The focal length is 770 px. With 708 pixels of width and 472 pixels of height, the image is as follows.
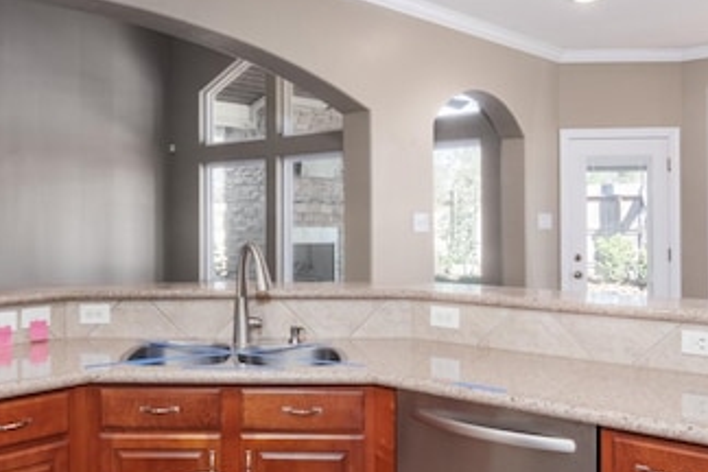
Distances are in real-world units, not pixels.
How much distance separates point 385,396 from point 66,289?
144 cm

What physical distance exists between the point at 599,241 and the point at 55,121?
16.1 ft

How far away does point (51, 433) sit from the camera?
2.23 m

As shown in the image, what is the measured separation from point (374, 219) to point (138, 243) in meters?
4.11

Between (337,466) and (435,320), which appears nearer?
(337,466)

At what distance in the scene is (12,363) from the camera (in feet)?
7.97

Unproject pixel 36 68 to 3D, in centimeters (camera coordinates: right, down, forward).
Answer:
(-296, -157, 690)

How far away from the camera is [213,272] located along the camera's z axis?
26.5ft

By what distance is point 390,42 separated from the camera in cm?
468

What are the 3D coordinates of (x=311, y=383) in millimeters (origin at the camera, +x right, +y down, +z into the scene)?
(-138, 462, 2413)

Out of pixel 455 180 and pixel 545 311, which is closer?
pixel 545 311

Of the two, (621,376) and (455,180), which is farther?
(455,180)

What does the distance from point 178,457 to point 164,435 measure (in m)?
0.08

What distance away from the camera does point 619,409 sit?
2061 mm

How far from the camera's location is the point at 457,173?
6891mm

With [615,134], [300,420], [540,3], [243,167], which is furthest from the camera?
[243,167]

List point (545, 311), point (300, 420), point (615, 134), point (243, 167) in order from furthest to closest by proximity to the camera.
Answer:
point (243, 167)
point (615, 134)
point (545, 311)
point (300, 420)

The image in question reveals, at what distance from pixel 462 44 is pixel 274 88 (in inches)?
104

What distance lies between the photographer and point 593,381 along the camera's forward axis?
2.42 meters

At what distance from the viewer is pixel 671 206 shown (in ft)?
21.7

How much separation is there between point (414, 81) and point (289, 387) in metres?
2.87

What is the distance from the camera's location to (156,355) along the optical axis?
2.80 metres

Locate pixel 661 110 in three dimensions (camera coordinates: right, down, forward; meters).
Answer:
(2.36, -0.98, 6.61)
